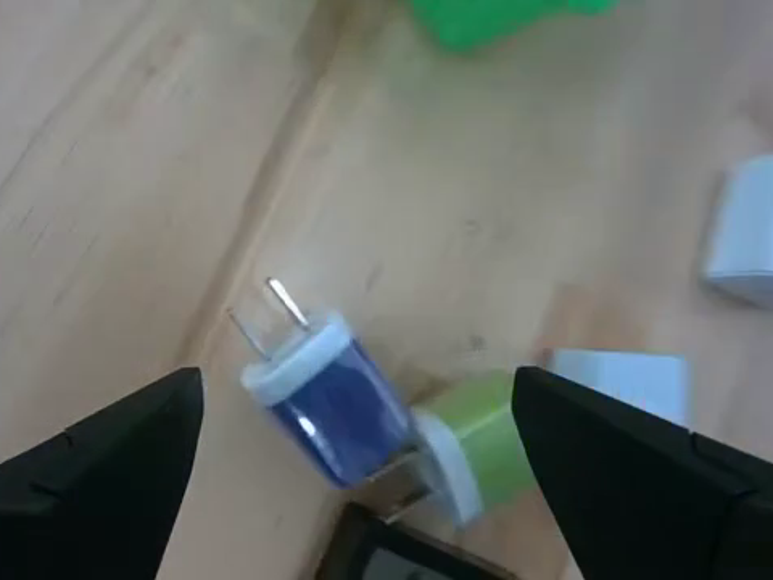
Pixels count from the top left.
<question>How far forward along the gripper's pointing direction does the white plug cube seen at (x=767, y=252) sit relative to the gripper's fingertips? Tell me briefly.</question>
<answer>64 mm more.</answer>
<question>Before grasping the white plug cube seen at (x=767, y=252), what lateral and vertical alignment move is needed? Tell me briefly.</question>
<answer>134 mm to the right and 12 mm up, roughly.</answer>
